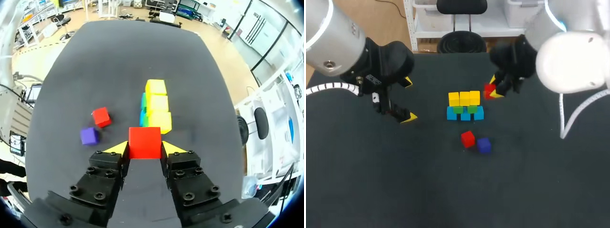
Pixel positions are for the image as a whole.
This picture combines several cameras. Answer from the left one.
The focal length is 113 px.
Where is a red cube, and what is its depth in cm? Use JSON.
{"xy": [144, 142], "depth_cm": 10.0}
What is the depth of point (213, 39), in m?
2.359
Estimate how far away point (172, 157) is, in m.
0.070
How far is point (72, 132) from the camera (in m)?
0.209
